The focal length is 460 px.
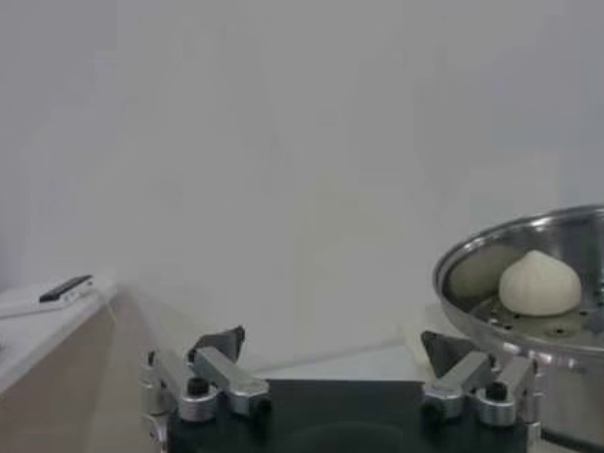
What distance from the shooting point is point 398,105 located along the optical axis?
642mm

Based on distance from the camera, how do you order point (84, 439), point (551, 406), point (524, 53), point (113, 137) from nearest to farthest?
point (551, 406) → point (524, 53) → point (113, 137) → point (84, 439)

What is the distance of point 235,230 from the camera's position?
69.3cm

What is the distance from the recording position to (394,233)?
0.677 meters

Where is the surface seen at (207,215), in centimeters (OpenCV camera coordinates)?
(-14.3, -1.7, 69.2)

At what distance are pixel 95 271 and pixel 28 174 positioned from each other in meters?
0.179

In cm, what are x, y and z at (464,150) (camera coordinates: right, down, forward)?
(23.4, -10.9, 64.7)

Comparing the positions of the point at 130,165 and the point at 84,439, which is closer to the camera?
the point at 130,165

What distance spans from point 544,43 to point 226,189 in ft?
1.609

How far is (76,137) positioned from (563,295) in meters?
0.674

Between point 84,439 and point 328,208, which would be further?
point 84,439

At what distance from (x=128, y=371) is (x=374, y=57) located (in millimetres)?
625

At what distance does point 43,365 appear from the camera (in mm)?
758

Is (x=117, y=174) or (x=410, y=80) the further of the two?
(x=117, y=174)

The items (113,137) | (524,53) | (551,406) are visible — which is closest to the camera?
(551,406)

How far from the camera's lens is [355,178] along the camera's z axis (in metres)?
0.666

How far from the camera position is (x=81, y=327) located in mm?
738

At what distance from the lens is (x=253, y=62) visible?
2.116ft

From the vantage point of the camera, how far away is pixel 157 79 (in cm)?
65.9

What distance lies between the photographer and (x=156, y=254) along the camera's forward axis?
27.95 inches

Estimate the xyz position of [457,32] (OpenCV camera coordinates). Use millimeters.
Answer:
(213, -266, 617)

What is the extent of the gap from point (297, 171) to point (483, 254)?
29.7 centimetres

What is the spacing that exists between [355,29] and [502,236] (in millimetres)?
346
